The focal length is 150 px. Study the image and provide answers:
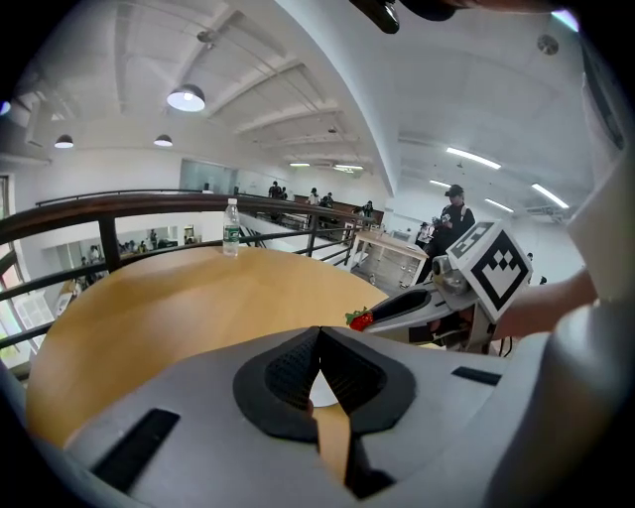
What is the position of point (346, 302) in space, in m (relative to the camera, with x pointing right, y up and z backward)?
(0.088, -0.153, -0.446)

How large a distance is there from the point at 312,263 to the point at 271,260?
0.596 feet

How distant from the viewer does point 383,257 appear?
407.3 cm

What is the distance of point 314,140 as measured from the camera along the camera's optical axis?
4376mm

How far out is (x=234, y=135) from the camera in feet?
14.846

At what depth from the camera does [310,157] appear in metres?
5.445

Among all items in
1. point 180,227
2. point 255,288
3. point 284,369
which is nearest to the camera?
point 284,369

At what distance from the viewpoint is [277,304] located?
0.371m

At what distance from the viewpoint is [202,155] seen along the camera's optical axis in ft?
13.069

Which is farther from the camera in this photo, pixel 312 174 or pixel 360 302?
pixel 312 174

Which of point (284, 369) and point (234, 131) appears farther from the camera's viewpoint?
point (234, 131)

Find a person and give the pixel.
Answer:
(453,213)

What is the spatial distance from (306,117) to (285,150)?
263.2cm

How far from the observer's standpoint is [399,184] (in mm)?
5104

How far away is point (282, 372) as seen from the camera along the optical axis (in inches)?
2.45

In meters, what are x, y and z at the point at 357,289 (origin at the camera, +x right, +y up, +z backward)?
(0.146, -0.136, -0.538)

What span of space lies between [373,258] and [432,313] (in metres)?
3.896

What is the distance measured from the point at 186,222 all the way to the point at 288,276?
5726 mm
